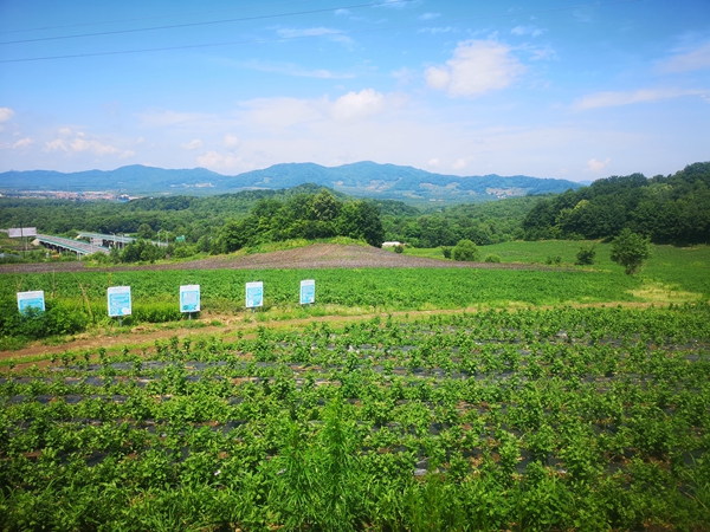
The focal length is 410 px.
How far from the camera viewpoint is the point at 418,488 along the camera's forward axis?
5.33 meters

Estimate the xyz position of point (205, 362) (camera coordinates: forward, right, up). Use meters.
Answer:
(12.56, -4.63, -2.98)

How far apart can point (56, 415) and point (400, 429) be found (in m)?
6.92

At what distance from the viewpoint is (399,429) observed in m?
7.60

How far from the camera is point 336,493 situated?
484 centimetres

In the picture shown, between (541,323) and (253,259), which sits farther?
(253,259)

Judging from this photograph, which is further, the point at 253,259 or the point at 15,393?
the point at 253,259

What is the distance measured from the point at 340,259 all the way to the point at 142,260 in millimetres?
25998

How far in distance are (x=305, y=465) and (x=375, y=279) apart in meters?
26.3

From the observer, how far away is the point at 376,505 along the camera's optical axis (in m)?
5.16

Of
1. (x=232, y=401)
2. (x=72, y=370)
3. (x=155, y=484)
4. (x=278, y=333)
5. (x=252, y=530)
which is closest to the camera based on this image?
(x=252, y=530)

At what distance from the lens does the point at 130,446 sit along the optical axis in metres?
7.26

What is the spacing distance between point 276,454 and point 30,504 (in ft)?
10.9

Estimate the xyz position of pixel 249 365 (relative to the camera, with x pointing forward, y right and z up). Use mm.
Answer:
(11281, -2939, -2775)

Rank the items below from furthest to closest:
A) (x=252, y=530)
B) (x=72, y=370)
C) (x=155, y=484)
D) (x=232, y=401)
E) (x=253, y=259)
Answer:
(x=253, y=259), (x=72, y=370), (x=232, y=401), (x=155, y=484), (x=252, y=530)

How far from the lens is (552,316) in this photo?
1983 centimetres

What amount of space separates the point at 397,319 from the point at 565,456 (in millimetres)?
12766

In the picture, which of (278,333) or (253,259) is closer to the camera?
(278,333)

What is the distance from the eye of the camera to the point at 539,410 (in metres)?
8.26

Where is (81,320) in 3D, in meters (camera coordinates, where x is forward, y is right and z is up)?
(16.70, -11.26, -2.26)

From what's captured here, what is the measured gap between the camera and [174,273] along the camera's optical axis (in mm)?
34031

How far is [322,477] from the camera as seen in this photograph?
4.95 metres

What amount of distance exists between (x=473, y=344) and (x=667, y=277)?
33.6 m
